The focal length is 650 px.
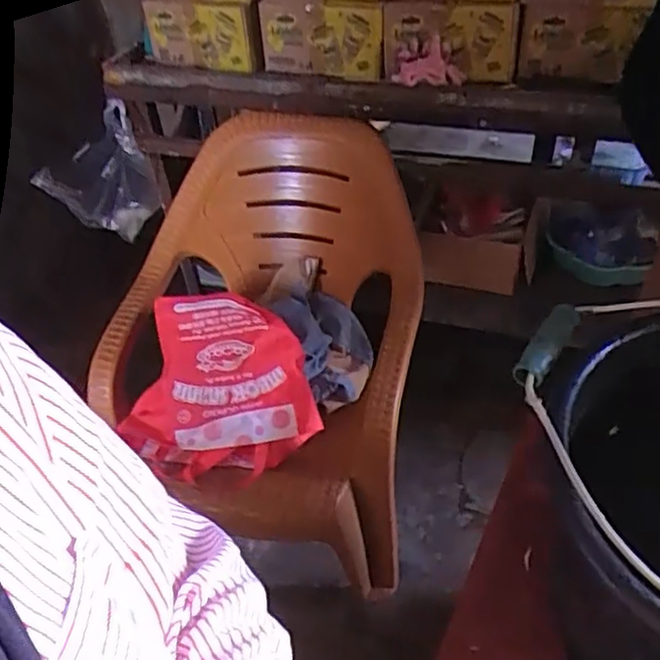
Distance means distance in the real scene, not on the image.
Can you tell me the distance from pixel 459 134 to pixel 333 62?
1.261 meters

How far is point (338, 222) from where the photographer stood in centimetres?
130.9

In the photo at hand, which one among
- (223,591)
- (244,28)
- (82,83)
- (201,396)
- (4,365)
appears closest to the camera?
(4,365)

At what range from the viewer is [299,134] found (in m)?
1.252

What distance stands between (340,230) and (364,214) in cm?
6.1

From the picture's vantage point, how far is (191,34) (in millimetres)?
1304

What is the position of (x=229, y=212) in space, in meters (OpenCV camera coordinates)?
(-0.209, -0.243, 1.358)

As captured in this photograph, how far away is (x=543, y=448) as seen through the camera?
146.0cm

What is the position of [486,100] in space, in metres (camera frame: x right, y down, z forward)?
(0.259, -0.381, 1.082)

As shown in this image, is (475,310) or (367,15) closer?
(367,15)

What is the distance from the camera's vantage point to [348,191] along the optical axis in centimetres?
128.2

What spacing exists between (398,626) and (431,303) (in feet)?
2.278

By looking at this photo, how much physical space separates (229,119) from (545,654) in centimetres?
108.8

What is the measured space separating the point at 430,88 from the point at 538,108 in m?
0.186

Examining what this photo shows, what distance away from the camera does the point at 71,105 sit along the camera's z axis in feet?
4.683

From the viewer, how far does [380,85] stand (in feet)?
3.842

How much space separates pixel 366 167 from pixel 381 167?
1.23 inches

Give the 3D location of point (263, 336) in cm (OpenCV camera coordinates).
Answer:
(-11.3, 1.1, 111.4)

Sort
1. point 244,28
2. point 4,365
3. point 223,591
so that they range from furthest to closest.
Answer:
1. point 244,28
2. point 223,591
3. point 4,365

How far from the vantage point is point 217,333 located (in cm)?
111.8

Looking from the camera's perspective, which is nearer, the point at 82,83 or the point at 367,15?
the point at 367,15

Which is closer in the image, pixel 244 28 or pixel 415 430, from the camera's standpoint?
pixel 244 28

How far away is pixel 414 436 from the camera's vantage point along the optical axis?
1512mm
